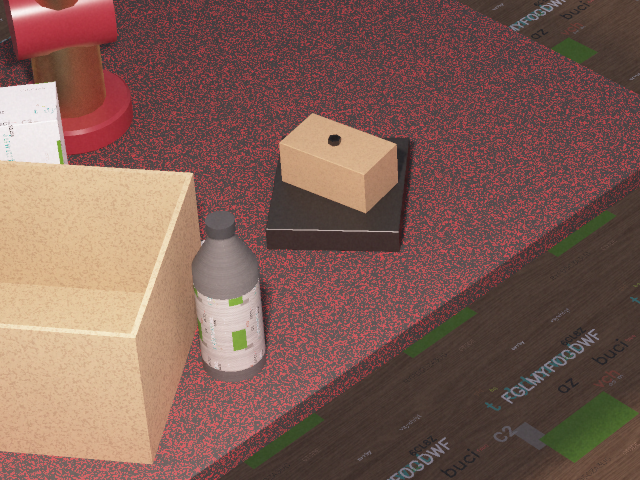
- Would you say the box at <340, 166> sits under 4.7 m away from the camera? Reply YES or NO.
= YES
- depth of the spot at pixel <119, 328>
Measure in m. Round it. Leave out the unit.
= 2.5
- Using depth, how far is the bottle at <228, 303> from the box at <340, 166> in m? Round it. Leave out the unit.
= 0.3
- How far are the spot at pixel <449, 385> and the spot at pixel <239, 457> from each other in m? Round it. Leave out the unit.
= 1.2
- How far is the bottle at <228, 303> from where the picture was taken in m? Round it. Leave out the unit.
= 2.4
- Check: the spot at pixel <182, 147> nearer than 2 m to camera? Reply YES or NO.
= NO
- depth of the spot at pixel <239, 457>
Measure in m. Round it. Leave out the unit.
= 2.4
